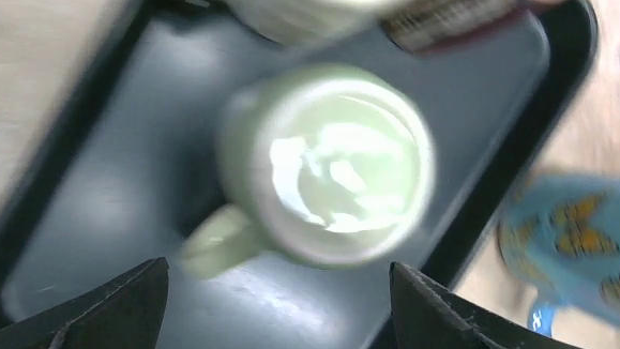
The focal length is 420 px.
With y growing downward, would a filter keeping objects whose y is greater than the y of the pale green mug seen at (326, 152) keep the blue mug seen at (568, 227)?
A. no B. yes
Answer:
B
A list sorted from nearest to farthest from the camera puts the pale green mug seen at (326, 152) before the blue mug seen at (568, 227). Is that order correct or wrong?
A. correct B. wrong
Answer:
A
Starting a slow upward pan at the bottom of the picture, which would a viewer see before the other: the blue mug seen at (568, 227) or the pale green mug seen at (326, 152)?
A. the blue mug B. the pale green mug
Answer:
A
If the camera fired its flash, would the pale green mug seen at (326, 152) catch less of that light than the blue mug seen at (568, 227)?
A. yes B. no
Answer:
B
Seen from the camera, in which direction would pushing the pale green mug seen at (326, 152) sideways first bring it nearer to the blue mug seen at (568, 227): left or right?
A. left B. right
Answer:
B
